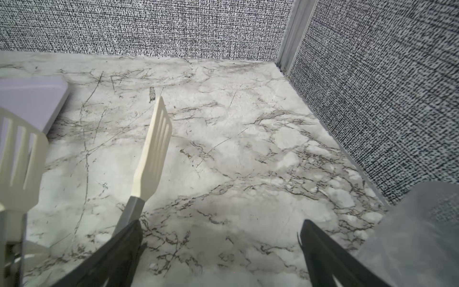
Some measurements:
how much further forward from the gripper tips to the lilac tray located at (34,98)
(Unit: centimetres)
17.8 cm
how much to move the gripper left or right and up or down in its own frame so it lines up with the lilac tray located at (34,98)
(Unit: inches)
Left by 11.4 in and up by 1.2 in
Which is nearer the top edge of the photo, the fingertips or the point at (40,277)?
The fingertips
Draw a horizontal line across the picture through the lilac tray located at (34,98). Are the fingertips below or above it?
Below
